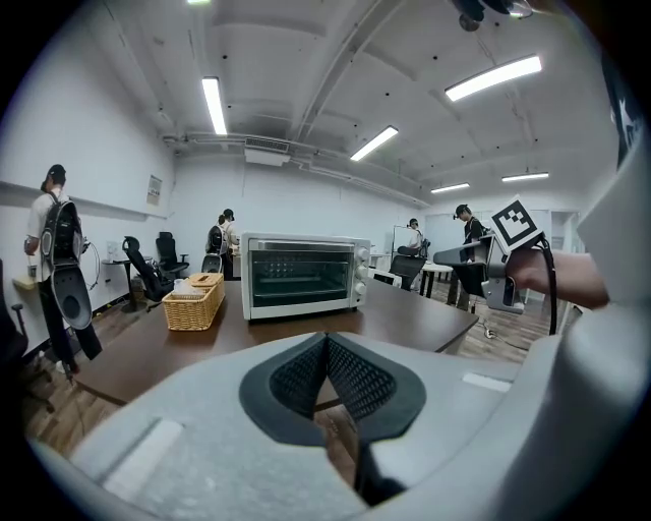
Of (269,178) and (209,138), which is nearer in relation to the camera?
(209,138)

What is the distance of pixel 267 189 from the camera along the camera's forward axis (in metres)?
3.456

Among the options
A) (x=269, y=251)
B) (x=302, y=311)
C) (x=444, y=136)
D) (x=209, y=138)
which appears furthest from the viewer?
(x=444, y=136)

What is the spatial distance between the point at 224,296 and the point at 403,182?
19.391ft

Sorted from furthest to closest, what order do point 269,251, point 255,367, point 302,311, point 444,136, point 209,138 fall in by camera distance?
point 444,136
point 209,138
point 302,311
point 269,251
point 255,367

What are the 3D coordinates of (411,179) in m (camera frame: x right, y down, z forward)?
(2.848, -2.663, 4.402)

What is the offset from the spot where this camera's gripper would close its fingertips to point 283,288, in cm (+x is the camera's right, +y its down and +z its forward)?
(-14.0, 3.7, 35.4)

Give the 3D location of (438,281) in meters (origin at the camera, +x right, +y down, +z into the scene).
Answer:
(3.686, 0.714, 4.340)

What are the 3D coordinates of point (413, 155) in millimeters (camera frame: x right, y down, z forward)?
(2497, -2978, 3543)

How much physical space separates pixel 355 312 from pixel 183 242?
13.577 feet

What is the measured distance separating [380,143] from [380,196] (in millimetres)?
2602

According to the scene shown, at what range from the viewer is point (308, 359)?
84 mm

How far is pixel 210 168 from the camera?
111.10 inches

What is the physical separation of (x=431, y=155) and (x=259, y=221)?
16.401ft

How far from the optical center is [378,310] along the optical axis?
567 millimetres

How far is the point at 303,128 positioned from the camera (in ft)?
8.883

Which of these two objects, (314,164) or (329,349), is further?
(314,164)

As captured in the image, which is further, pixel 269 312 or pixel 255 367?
pixel 269 312

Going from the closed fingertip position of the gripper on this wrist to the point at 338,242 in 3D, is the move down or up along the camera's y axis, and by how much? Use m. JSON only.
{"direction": "up", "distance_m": 0.107}

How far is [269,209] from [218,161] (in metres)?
1.760

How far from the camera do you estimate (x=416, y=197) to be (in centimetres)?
502.3

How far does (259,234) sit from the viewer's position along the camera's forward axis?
15.18 inches

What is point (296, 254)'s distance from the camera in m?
0.457

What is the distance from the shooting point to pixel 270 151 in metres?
2.763

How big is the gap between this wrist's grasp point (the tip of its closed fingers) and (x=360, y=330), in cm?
36.9

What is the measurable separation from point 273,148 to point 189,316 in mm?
3493

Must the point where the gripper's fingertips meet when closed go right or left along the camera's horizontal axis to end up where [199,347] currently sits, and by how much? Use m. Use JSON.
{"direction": "left", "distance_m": 0.306}
